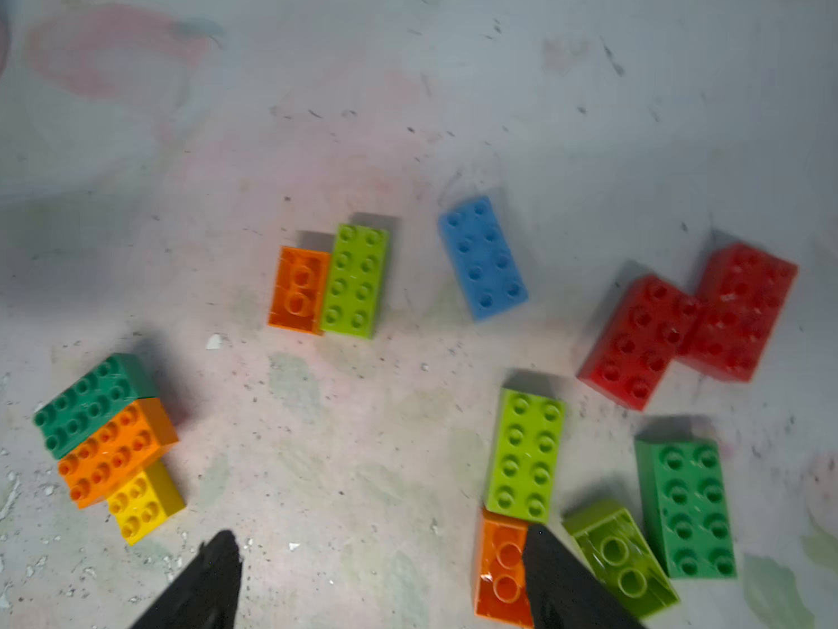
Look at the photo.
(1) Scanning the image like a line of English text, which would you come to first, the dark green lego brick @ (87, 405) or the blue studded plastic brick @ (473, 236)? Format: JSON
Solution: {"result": "the dark green lego brick"}
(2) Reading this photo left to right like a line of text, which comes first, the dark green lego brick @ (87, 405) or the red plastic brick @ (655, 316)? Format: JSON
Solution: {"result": "the dark green lego brick"}
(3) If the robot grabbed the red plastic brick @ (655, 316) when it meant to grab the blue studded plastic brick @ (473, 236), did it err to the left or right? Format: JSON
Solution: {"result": "right"}
